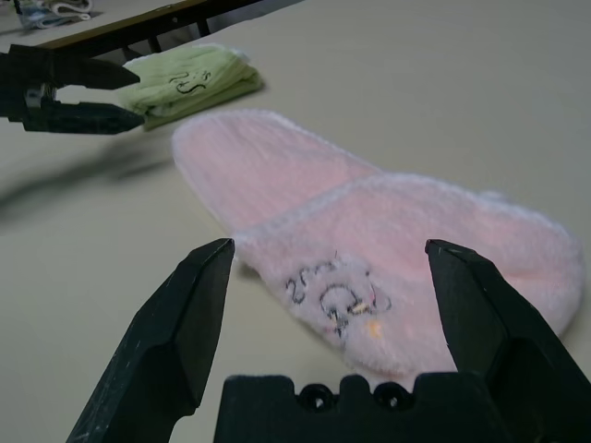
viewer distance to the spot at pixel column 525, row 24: 50.6 centimeters
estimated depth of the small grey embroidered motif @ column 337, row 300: 17.9 centimeters
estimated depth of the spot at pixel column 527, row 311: 8.1 centimeters
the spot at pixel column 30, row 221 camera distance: 32.8 centimeters
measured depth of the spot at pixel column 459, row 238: 19.5 centimeters
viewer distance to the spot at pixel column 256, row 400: 6.0 centimeters
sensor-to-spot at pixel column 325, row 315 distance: 17.6 centimeters
